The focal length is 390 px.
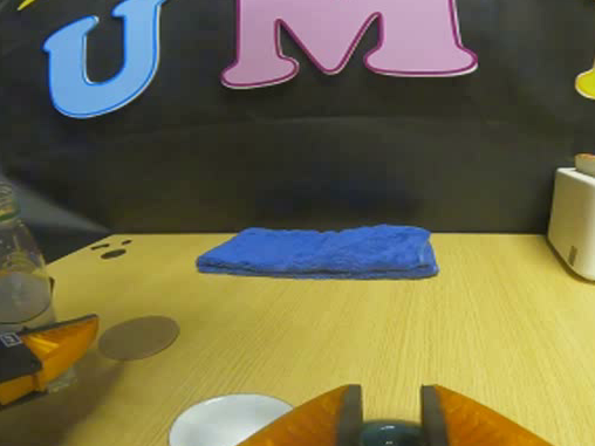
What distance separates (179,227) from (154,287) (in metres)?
0.270

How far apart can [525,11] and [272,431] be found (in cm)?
68.0

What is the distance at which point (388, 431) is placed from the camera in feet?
0.341

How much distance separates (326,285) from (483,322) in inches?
9.12

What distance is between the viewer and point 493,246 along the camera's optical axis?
22.98 inches

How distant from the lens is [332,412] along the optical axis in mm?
113

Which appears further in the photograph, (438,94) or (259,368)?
(438,94)

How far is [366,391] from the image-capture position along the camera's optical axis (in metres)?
0.286

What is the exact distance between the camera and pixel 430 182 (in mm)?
625

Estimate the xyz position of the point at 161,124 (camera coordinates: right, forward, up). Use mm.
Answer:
(-287, 712, 227)

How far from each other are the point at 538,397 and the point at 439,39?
1.892 ft

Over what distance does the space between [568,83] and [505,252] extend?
35.3 cm

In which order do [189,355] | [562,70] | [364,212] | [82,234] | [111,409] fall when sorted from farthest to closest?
[82,234], [364,212], [562,70], [189,355], [111,409]

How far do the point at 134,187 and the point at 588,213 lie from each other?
2.860 feet

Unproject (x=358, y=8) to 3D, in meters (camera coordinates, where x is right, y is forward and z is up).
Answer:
(0.075, 0.526, 0.407)

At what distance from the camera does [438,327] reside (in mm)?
369

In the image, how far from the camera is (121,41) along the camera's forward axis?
65.0 centimetres

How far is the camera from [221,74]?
2.075 ft

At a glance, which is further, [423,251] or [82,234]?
[82,234]

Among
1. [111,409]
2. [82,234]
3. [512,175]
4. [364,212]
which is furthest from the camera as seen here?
[82,234]

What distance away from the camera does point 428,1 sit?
48.6 cm

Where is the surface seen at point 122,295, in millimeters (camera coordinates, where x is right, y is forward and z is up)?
(-296, 563, -124)
